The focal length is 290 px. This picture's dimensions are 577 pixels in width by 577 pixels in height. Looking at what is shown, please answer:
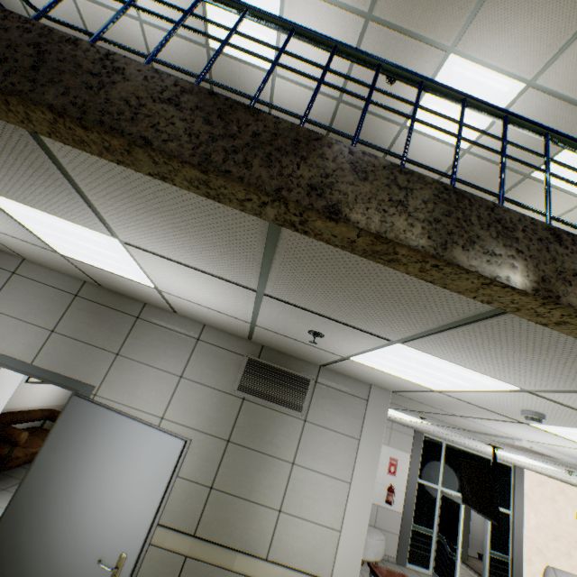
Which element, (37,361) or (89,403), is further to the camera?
(37,361)

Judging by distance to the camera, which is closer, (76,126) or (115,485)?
(76,126)

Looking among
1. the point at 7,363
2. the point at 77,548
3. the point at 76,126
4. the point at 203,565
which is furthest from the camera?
the point at 7,363

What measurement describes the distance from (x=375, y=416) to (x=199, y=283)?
290 cm

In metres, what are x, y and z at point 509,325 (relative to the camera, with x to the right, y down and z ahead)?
(0.99, 0.17, 1.29)

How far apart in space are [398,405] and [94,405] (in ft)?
14.4

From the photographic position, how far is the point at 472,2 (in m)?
2.88

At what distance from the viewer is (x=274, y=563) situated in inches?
120

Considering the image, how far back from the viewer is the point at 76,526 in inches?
106

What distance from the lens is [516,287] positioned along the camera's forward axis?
890 millimetres

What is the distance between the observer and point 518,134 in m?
3.82

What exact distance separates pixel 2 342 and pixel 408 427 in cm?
949

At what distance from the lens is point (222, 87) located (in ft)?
4.33

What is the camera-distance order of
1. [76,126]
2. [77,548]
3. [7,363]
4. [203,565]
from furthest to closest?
[7,363] > [203,565] > [77,548] > [76,126]

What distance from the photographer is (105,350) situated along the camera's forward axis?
11.5 ft

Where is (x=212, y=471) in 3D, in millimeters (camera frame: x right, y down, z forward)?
(-863, 2079, 3270)

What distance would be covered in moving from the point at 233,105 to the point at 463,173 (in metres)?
4.84

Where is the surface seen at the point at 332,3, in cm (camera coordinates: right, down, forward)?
(49, -320, 324)

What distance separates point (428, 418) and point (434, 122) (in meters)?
4.86

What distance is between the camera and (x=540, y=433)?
3203 millimetres

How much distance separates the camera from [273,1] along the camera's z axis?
3381mm

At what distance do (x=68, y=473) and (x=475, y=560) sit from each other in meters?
13.9
